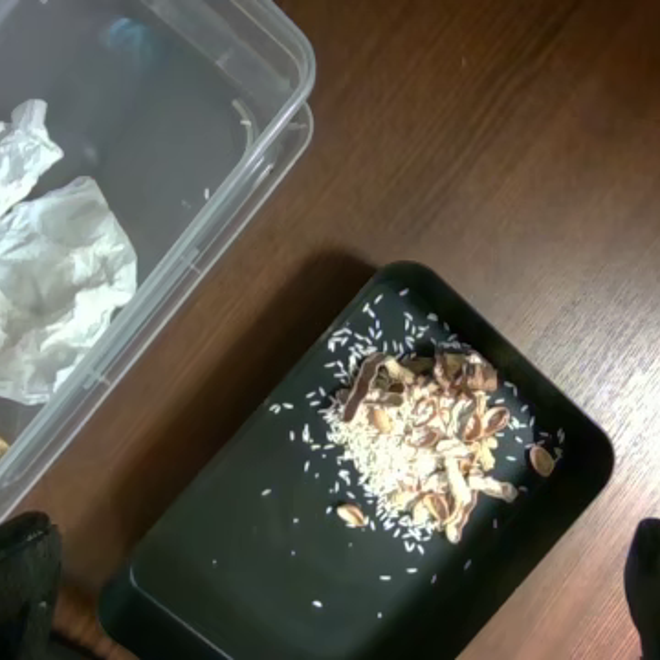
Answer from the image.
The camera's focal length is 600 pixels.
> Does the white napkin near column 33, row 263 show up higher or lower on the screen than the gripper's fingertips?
In the frame, the white napkin near column 33, row 263 appears higher than the gripper's fingertips.
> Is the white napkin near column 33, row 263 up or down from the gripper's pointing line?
To aim directly at the white napkin near column 33, row 263, the end effector must shift, in its own frame, down.
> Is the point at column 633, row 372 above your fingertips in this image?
Yes.
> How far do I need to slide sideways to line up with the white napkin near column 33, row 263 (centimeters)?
Best guess: 16.9 cm to the left.
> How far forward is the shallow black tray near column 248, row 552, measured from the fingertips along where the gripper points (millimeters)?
206 mm from the fingertips.
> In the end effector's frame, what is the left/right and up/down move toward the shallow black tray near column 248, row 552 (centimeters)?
The alignment correction needed for the shallow black tray near column 248, row 552 in gripper coordinates is 5.8 cm to the left and 20.9 cm down.
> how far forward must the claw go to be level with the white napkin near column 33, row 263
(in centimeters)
Roughly 23.6 cm ahead of the tips.
